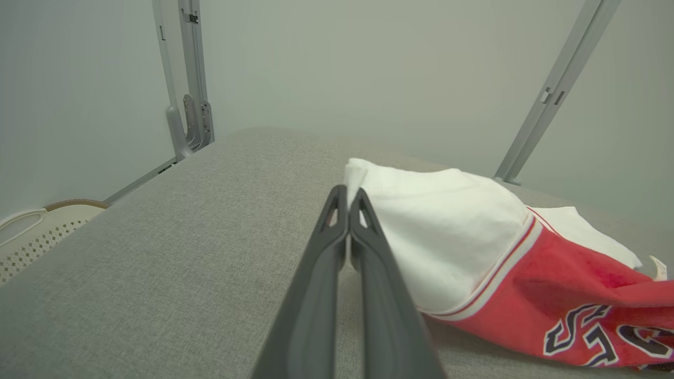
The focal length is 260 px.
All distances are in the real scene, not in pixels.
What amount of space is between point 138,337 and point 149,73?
2.306 ft

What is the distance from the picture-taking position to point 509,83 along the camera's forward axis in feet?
1.994

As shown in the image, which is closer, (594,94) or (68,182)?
(68,182)

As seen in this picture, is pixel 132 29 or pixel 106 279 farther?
pixel 132 29

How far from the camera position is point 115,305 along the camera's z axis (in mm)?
185

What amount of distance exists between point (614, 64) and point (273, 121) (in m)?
0.872

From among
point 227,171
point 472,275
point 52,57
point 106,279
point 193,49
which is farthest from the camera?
point 193,49

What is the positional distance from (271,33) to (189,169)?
518 mm

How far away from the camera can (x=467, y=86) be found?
63.5 cm

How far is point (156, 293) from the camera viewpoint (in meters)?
0.195

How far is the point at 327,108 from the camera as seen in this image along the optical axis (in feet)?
2.484

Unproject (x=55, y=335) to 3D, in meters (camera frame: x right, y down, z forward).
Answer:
(-0.193, 0.108, 0.165)

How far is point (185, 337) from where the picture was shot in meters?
0.175

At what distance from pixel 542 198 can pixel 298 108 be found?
0.632m

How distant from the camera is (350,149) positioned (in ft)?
1.465

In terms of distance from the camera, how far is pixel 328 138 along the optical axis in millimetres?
479

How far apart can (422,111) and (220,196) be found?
57.5cm

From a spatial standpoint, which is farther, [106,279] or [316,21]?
[316,21]

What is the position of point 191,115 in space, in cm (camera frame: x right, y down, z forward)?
(-48.4, -21.8, 86.8)

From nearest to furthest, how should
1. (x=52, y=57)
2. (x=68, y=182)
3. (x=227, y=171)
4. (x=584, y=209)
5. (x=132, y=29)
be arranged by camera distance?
1. (x=227, y=171)
2. (x=584, y=209)
3. (x=52, y=57)
4. (x=68, y=182)
5. (x=132, y=29)

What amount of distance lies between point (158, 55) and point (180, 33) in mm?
108

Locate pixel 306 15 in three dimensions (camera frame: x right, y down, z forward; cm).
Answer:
(-7.2, -41.6, 64.6)

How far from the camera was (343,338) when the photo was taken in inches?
7.29
